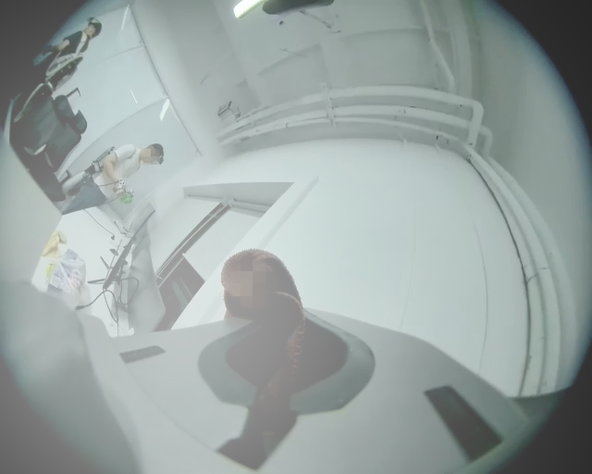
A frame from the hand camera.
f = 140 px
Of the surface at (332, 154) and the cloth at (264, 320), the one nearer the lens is the cloth at (264, 320).
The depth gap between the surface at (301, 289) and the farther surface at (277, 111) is 95.8 centimetres.
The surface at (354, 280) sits 34.3 centimetres from the camera.
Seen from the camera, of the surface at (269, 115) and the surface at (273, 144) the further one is the surface at (273, 144).
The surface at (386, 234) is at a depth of 40.2 centimetres.
